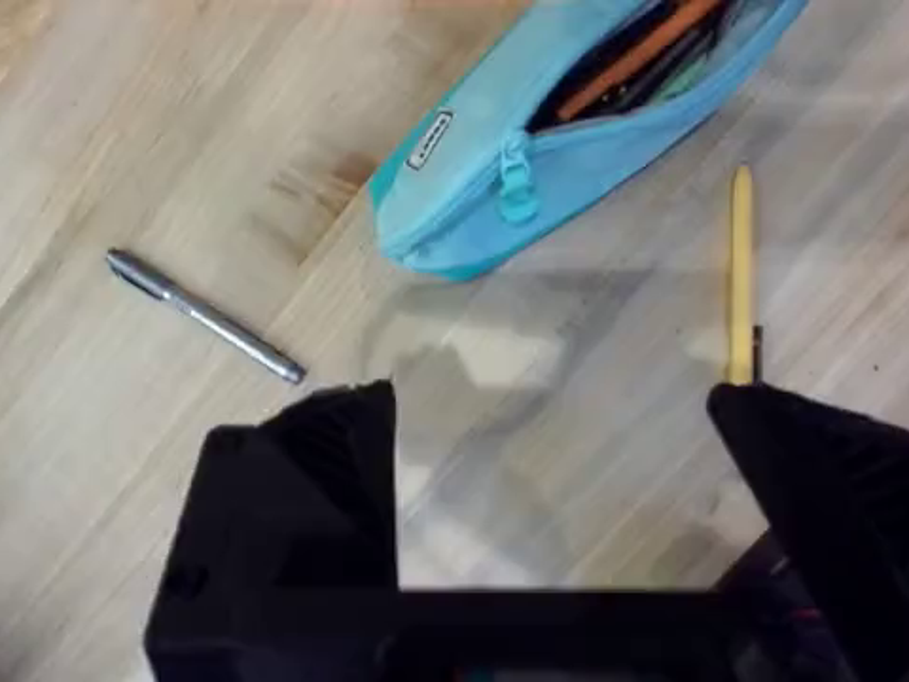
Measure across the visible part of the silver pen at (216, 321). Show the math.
True size ≈ 14.3 cm
Edges: (107, 254), (303, 375)
Size in the image = √((303 - 107)² + (375 - 254)²) = 230 px
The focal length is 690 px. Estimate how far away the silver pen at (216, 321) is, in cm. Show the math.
Depth = focal length · true size / size in the image = 690 · 14.3 / 230 = 42.9 cm
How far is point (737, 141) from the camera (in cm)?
36.2
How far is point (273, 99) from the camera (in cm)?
40.6
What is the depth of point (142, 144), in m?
0.421
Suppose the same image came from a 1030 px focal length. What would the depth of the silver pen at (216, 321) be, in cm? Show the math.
Depth = focal length · true size / size in the image = 1030 · 14.3 / 230 = 64.0 cm
